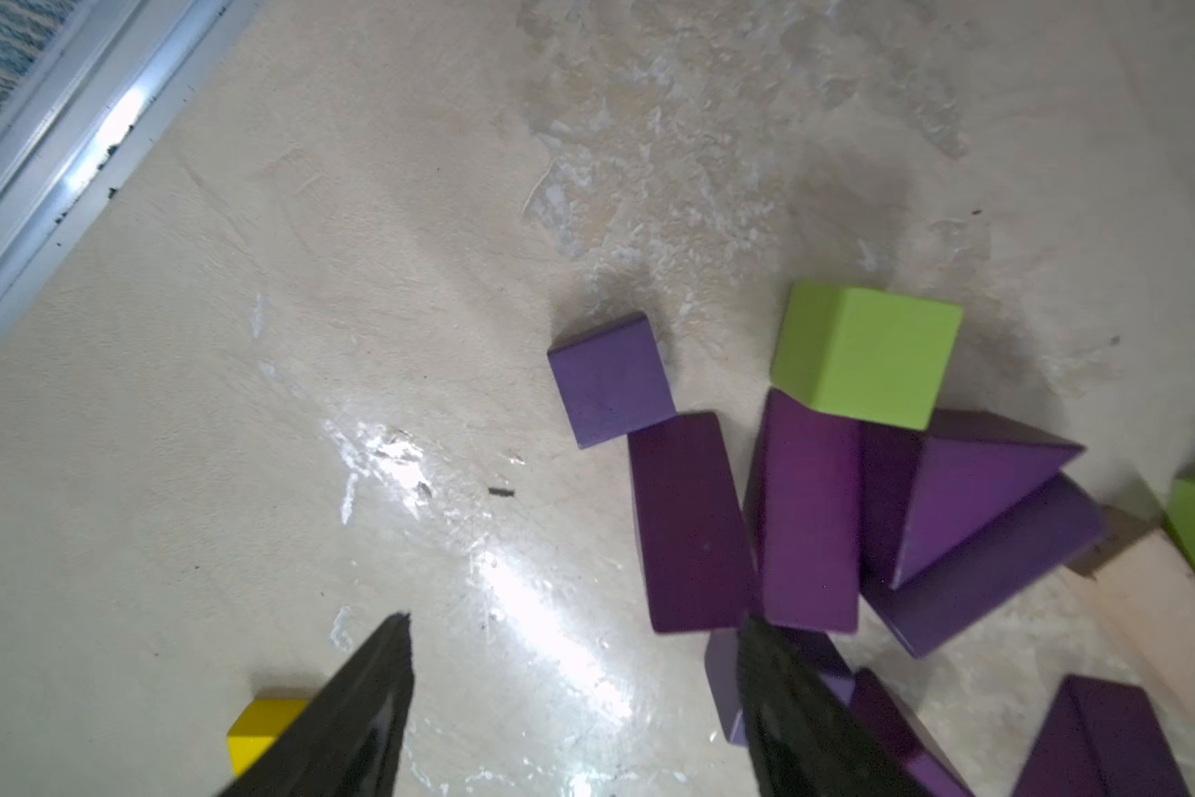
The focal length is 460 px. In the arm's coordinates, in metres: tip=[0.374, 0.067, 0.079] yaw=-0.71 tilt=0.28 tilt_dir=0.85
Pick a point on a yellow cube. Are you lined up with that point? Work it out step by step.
Yellow cube: pixel (267, 718)
Spot straight below the gripper: (576, 499)
Offset right in the picture: about -0.113 m
Offset up in the picture: about -0.079 m
Picture right, in the arm's axes = (cos(yaw), sin(yaw)) = (cos(-0.71), sin(-0.71)) = (0.758, -0.652)
Picture up, in the arm's axes = (-sin(yaw), cos(yaw)) = (0.652, 0.758)
Move = offset right * picture right + offset up * picture up = -0.113 * (0.758, -0.652) + (-0.079) * (0.652, 0.758) = (-0.137, 0.014) m
New position = tip + move = (0.374, 0.067) + (-0.137, 0.014) = (0.237, 0.081) m
Length of the move = sqrt((-0.137)^2 + 0.014^2) = 0.138 m
Lined up (within 0.02 m)? 0.138 >= 0.02, so no
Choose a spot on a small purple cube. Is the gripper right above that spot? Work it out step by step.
Small purple cube: pixel (819, 650)
Spot straight below the gripper: (576, 499)
Offset right in the picture: about 0.073 m
Offset up in the picture: about -0.035 m
Picture right, in the arm's axes = (cos(yaw), sin(yaw)) = (cos(-0.71), sin(-0.71)) = (0.758, -0.652)
Picture up, in the arm's axes = (-sin(yaw), cos(yaw)) = (0.652, 0.758)
Move = offset right * picture right + offset up * picture up = 0.073 * (0.758, -0.652) + (-0.035) * (0.652, 0.758) = (0.033, -0.074) m
New position = tip + move = (0.374, 0.067) + (0.033, -0.074) = (0.407, -0.007) m
Length of the move = sqrt(0.033^2 + (-0.074)^2) = 0.081 m
Lined up (within 0.02 m)? 0.081 >= 0.02, so no
